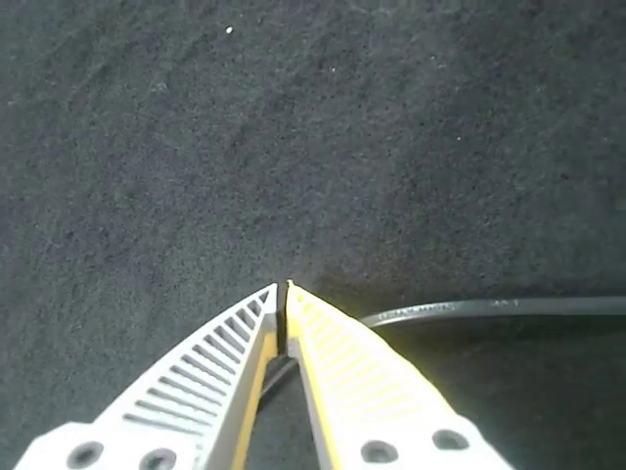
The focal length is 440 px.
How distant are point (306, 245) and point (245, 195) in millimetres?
26

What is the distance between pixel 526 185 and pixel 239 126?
0.09 meters

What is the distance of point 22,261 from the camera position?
16.4cm

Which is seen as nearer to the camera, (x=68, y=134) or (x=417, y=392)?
(x=417, y=392)

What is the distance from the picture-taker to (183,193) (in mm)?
146

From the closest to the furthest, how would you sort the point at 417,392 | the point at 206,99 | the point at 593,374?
the point at 417,392
the point at 593,374
the point at 206,99

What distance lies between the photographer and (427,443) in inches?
2.84

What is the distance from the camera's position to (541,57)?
0.387 ft

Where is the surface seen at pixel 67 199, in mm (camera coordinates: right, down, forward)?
(-84, -11, 159)

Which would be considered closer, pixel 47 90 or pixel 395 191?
pixel 395 191

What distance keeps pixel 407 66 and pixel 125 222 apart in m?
0.10

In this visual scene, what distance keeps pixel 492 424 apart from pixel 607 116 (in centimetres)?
8.6

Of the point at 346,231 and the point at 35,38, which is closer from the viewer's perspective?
the point at 346,231

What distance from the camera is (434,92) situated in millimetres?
125

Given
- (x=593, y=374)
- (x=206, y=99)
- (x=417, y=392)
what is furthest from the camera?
(x=206, y=99)

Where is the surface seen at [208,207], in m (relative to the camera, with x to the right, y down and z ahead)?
(-0.030, -0.007, 0.144)

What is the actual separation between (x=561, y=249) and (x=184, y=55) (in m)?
0.13

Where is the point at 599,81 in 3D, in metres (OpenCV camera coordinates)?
(0.076, -0.038, 0.114)

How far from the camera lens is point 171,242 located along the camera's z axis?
14.7 centimetres

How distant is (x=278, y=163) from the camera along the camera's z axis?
0.451 feet

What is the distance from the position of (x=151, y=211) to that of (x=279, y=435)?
8.2cm

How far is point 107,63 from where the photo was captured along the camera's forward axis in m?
0.16

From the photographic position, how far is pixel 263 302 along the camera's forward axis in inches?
4.74
